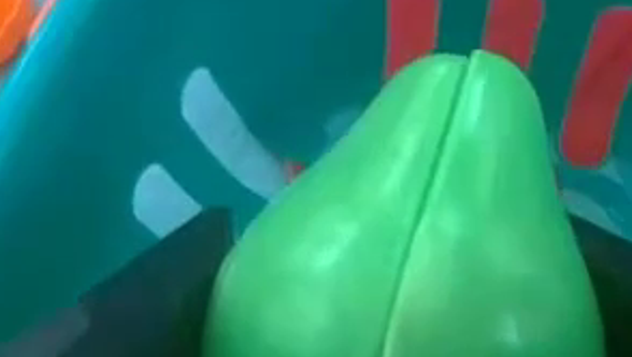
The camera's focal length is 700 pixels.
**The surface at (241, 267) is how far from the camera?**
Depth: 3.4 in.

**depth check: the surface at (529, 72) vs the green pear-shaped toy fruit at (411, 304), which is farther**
The surface at (529, 72) is the farther one.

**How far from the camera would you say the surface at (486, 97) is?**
That's 3.5 in.

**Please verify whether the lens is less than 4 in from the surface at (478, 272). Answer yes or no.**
yes

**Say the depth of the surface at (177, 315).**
It's 3.1 in away.

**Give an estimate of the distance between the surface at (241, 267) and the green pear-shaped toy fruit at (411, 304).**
I get 0.8 in.

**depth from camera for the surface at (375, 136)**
I'd say 3.5 in.

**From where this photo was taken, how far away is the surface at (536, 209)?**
3.4 in.

